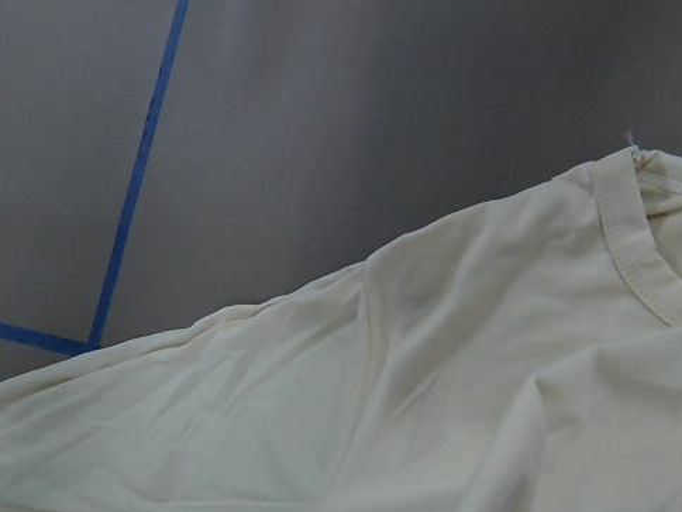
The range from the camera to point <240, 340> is 13.9 inches.
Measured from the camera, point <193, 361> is 14.4 inches away.
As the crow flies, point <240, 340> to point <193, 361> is 1.3 inches.
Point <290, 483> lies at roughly 12.7 inches from the camera.
